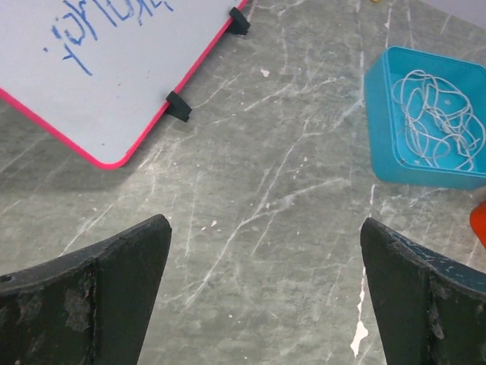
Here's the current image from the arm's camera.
| the whiteboard at (85, 61) side relative to gripper (left/right) | left |
| TCP approach distance the whiteboard at (85, 61) | 0.19 m |
